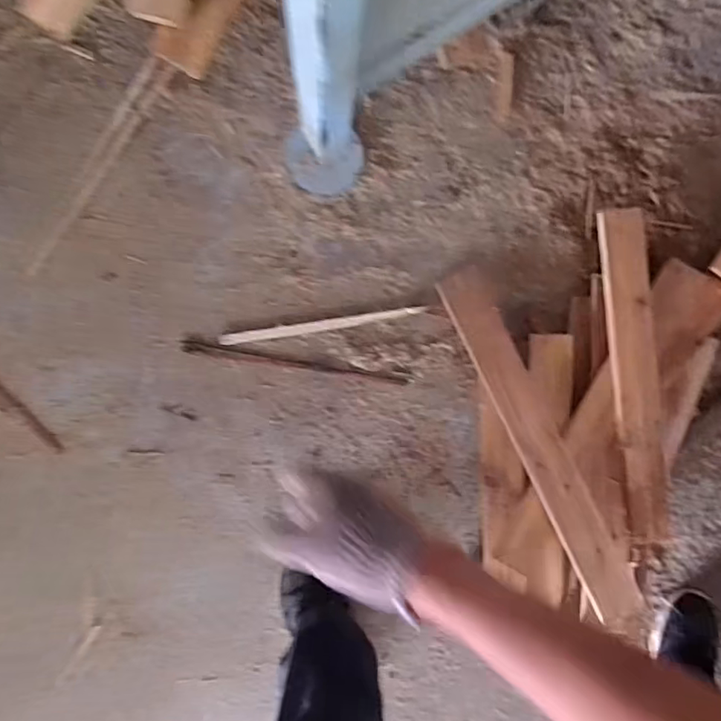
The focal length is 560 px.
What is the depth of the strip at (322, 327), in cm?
86.5
